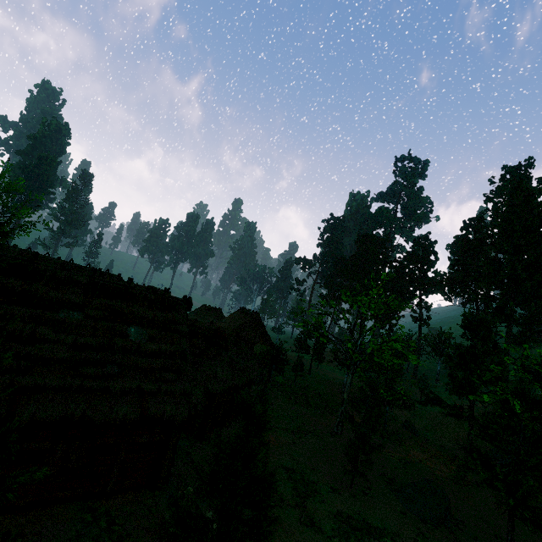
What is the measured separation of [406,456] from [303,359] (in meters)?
36.6

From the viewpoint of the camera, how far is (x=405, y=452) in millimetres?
23422

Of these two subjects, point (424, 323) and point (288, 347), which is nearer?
point (424, 323)

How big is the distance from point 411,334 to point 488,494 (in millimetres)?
46828

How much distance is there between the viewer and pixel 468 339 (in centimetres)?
2666

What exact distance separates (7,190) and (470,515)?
5292 centimetres

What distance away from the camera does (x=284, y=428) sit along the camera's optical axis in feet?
75.2

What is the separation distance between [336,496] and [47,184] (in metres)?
95.5

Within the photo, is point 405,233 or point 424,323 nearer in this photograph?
point 424,323

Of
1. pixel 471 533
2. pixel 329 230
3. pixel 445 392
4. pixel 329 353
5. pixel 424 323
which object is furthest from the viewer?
pixel 329 230

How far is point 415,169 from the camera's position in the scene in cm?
7950

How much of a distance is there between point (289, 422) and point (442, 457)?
568 inches

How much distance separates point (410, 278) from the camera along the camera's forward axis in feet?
184

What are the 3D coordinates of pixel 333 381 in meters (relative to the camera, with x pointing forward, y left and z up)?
(40.28, -9.25, -16.43)

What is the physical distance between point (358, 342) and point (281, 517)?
15.5m

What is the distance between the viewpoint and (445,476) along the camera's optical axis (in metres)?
20.1

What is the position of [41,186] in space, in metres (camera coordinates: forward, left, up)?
(74.06, 62.84, 23.03)

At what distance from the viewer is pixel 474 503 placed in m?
17.9

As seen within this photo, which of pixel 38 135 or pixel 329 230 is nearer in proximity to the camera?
pixel 329 230

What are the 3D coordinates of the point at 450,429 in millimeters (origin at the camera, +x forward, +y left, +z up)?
(30969, -20468, -18146)

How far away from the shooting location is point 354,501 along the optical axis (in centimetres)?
1514

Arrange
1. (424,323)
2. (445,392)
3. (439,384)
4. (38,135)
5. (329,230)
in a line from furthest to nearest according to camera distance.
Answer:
(38,135), (329,230), (424,323), (439,384), (445,392)

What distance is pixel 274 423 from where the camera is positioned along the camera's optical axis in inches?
917
